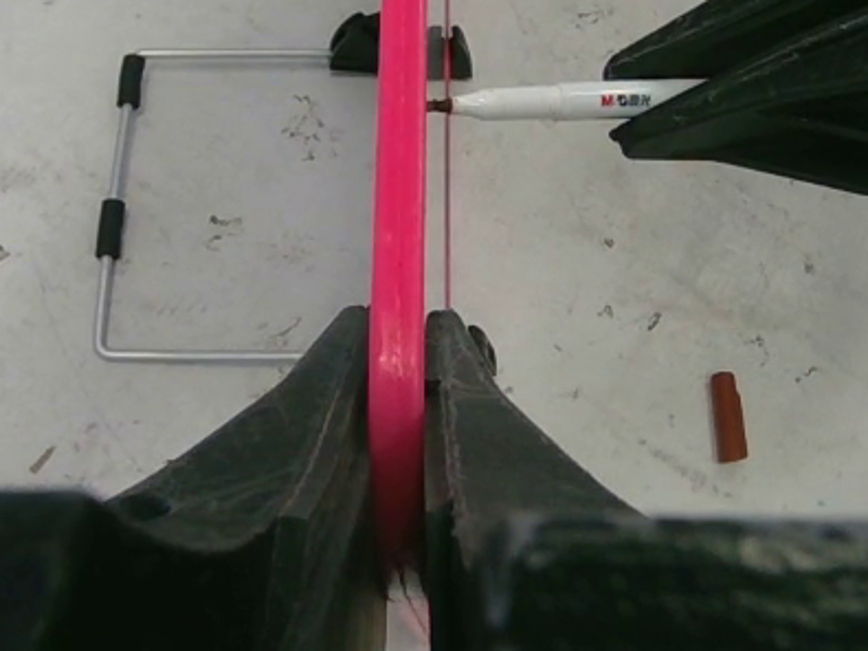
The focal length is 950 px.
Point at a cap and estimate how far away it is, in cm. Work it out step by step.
Pixel: (726, 414)
Edges: (723, 371), (732, 463)
Size in the image = √((732 - 723)² + (463 - 371)²) = 92 px
Real size ≈ 4.1 cm
Depth = focal length × real size / size in the image = 950 × 4.1 / 92 = 42.3 cm
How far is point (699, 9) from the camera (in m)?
0.24
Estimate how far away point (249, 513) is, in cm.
7.3
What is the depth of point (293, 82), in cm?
47.6
